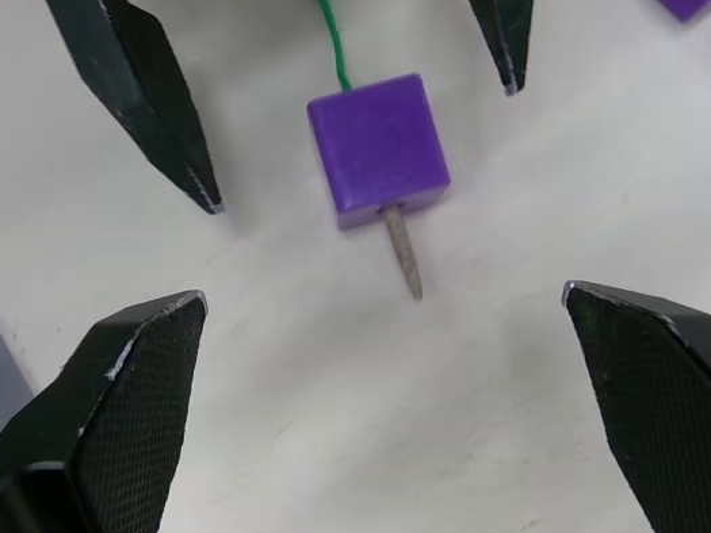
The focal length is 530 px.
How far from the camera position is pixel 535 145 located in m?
0.149

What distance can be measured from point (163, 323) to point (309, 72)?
97 millimetres

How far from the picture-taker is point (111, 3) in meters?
0.105

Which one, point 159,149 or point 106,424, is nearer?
point 106,424

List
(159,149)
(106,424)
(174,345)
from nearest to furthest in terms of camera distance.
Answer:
(106,424), (174,345), (159,149)

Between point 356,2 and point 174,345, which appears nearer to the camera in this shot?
point 174,345

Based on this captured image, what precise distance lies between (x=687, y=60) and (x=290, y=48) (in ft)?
0.380

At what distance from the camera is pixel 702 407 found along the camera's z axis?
6.7cm

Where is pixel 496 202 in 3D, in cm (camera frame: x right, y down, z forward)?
(3.9, -1.8, 14.7)

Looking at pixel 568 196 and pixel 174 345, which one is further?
pixel 568 196

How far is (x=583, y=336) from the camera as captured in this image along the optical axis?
0.100 metres

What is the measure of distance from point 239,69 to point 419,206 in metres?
0.065

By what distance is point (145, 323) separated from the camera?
0.245 feet

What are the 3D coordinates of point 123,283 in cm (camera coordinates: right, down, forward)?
(-6.3, 0.5, 14.2)

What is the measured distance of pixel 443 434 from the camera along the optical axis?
0.458 feet

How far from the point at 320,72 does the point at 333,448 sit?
103mm

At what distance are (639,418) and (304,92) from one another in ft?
0.379

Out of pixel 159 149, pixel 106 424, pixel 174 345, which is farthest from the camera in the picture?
pixel 159 149

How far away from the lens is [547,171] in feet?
0.486

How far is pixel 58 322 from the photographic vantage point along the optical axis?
0.467ft

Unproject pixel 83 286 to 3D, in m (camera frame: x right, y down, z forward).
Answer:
(-0.075, 0.005, 0.143)

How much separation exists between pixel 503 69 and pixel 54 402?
0.351 feet

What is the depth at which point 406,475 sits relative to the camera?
137mm
